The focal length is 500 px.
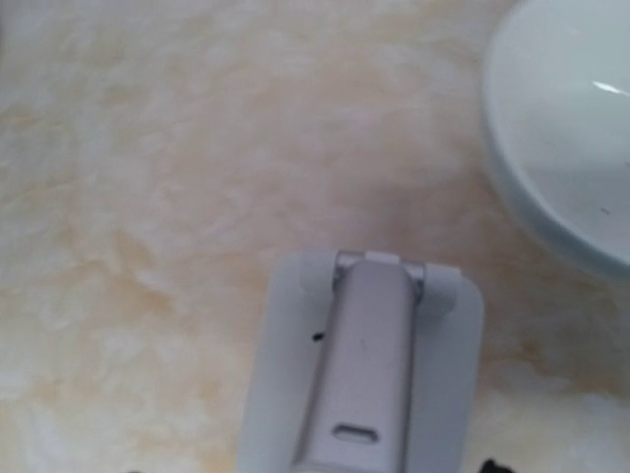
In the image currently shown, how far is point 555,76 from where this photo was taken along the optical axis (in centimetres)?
18.4

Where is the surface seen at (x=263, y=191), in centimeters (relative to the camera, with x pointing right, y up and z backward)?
(-2.1, 2.0, -22.4)

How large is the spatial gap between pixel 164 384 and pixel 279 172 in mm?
105

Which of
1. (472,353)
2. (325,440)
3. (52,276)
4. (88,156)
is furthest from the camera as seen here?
(88,156)

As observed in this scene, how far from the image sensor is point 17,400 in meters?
0.20

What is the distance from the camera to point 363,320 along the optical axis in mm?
119

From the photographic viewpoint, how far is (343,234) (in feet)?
0.70

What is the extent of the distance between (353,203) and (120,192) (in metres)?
0.11

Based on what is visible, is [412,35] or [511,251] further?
[412,35]

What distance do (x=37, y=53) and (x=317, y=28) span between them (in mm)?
172

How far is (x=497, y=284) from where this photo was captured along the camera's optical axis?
0.647 ft

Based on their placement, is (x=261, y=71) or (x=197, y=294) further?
(x=261, y=71)

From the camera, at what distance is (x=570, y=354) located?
0.18 meters

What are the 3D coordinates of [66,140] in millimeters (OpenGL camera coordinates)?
(-129, 51, -248)

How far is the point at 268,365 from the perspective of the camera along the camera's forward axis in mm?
153

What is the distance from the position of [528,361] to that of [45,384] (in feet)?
0.68

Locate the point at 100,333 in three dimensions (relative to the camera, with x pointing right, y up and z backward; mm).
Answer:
(-92, -43, -210)

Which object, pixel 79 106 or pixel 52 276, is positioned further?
pixel 79 106

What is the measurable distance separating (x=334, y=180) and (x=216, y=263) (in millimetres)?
63

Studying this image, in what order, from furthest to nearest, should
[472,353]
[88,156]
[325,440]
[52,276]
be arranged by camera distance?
1. [88,156]
2. [52,276]
3. [472,353]
4. [325,440]

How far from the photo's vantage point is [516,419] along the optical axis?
17.8cm

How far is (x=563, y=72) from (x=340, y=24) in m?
0.12

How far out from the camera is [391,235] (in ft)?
0.69
